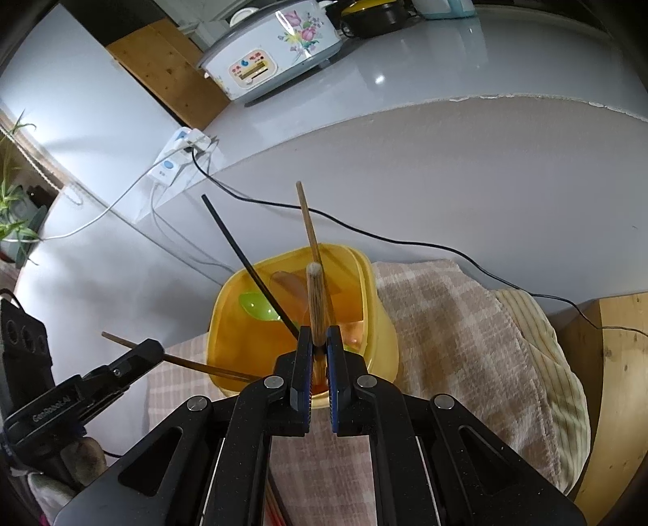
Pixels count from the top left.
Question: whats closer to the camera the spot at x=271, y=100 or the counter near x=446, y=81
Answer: the counter near x=446, y=81

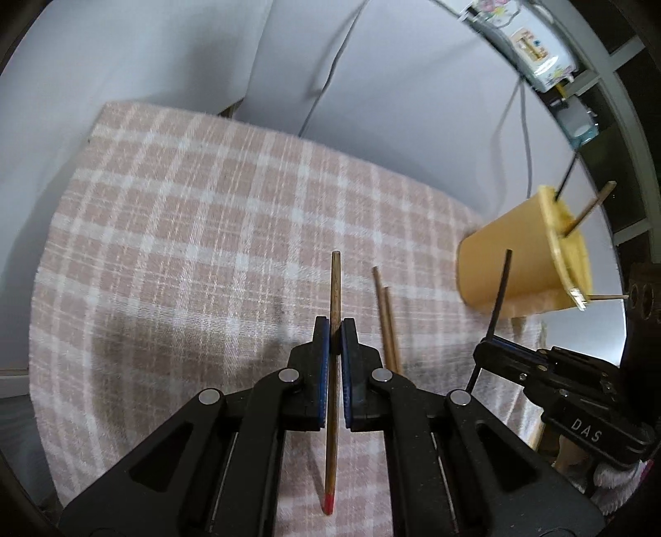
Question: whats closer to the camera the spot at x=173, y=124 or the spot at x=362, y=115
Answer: the spot at x=173, y=124

